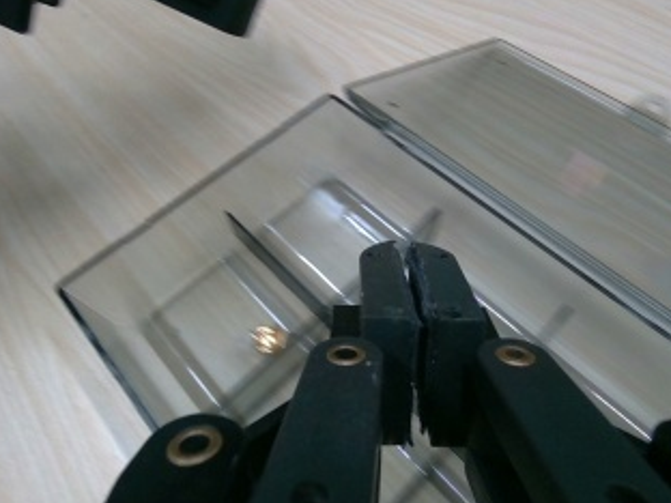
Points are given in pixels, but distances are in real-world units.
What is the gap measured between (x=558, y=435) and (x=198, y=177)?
0.695 feet

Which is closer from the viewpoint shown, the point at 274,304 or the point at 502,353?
the point at 502,353

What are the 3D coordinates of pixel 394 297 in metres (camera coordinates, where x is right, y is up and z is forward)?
(0.010, -0.008, 0.080)

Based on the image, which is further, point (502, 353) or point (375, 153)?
point (375, 153)

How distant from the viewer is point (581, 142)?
8.68 inches

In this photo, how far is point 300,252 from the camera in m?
0.205

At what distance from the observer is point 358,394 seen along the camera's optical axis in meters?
0.061

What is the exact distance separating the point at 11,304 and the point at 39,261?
0.070 ft

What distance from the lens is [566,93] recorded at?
0.237 m

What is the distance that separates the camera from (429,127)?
235 mm

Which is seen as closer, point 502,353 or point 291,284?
point 502,353

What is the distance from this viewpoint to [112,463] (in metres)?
0.171

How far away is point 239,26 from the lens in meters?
0.172

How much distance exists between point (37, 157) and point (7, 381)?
11.9 centimetres

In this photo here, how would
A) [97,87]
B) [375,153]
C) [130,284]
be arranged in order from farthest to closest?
[97,87], [375,153], [130,284]

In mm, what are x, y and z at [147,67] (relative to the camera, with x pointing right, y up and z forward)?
(-110, 108, 279)

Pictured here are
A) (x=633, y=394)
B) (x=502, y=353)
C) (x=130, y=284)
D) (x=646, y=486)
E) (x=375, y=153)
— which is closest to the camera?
(x=646, y=486)

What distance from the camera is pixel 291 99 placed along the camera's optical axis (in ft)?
0.835

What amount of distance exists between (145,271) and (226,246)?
3.6cm

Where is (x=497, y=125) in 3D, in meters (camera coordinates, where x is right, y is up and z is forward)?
(0.082, 0.063, 0.231)

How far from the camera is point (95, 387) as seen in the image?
7.28 inches

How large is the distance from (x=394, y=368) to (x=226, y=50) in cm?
25.8

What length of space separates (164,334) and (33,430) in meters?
0.057
